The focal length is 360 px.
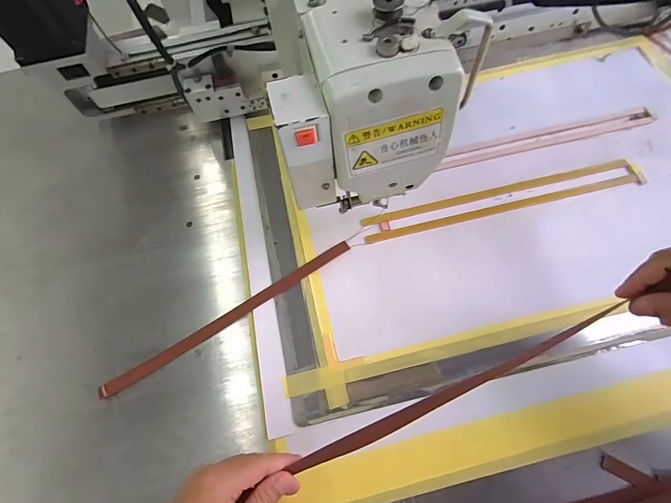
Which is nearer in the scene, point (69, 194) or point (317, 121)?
point (317, 121)

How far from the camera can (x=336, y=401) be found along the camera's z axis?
1.388 feet

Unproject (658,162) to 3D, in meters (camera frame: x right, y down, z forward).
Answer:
(0.466, -0.129, 0.525)

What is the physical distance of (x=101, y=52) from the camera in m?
0.52

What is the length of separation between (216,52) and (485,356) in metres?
0.54

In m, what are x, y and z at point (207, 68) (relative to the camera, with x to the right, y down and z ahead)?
(-0.191, -0.273, 0.543)

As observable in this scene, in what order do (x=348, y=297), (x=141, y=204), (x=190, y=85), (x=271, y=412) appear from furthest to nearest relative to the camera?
(x=141, y=204)
(x=190, y=85)
(x=348, y=297)
(x=271, y=412)

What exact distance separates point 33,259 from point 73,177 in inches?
5.93

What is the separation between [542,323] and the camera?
1.346 feet

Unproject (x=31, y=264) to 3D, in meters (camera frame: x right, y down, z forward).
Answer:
(-0.421, 0.018, 0.504)

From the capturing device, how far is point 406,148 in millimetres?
330

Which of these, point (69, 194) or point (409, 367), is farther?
point (69, 194)

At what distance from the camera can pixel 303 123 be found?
28.6cm

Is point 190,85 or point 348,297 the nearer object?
point 348,297

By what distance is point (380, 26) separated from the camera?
0.951ft

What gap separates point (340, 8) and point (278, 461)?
15.79 inches

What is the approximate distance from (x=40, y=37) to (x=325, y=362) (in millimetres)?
536

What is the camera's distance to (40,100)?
61.9cm

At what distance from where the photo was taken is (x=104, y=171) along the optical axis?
605 millimetres

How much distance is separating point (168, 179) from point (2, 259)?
0.25 metres

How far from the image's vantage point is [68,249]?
0.53 metres

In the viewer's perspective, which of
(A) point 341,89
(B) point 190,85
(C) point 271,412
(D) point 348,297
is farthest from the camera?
(B) point 190,85

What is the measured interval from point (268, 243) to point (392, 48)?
30.7 cm
